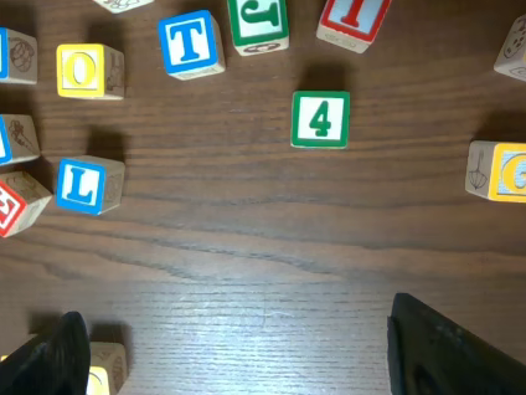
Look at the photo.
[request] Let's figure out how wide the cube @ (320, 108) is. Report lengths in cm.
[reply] 3.0
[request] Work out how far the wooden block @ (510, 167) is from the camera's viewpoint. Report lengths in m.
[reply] 0.205
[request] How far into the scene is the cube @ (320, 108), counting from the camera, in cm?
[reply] 21.6
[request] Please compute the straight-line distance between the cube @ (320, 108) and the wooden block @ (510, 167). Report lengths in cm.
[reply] 10.1
